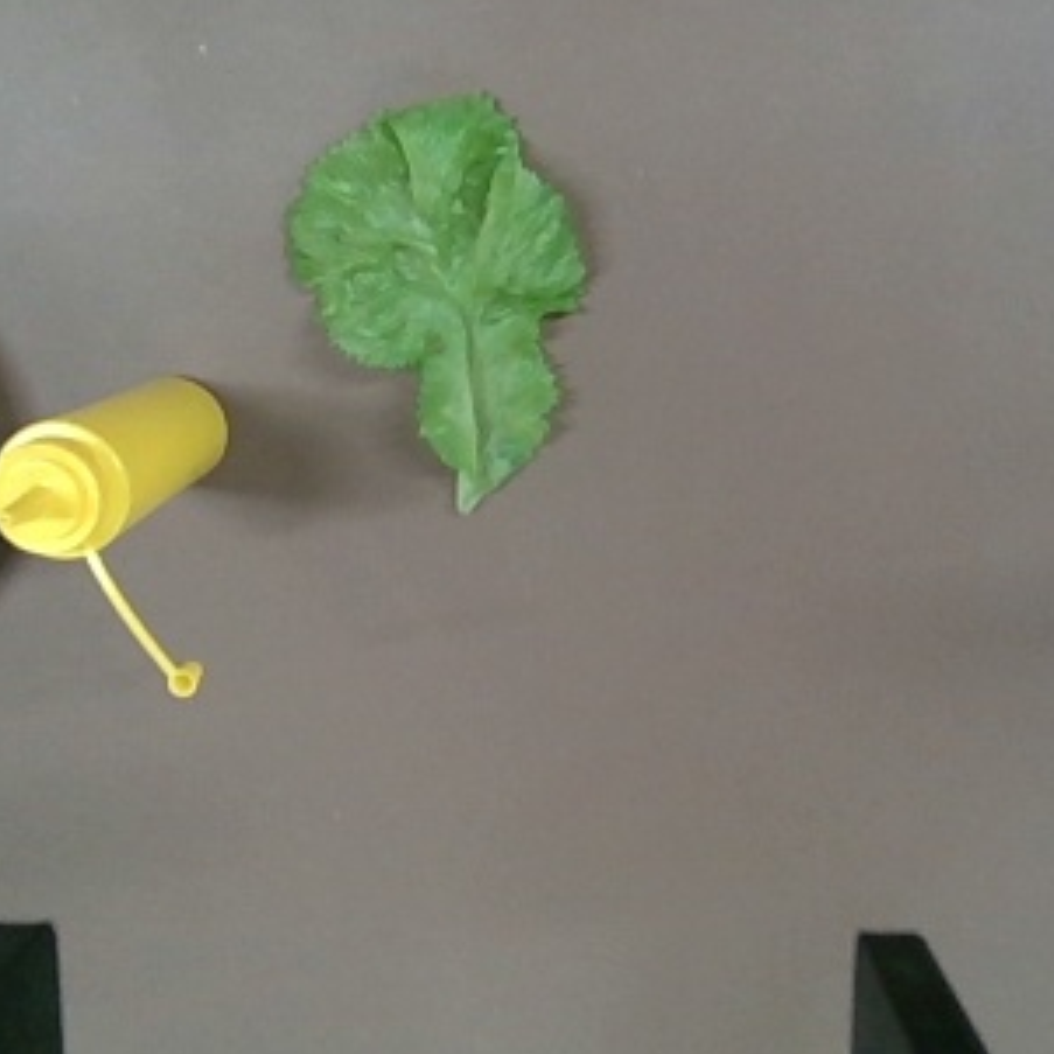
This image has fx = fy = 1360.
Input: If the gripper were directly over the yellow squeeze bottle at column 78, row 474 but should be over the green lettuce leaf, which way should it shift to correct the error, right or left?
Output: right
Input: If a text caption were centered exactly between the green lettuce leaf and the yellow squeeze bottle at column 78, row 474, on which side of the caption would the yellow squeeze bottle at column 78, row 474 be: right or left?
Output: left
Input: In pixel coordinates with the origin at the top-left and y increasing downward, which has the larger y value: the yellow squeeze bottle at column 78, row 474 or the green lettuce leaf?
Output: the yellow squeeze bottle
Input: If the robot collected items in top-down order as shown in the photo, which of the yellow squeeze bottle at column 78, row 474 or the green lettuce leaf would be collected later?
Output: the yellow squeeze bottle
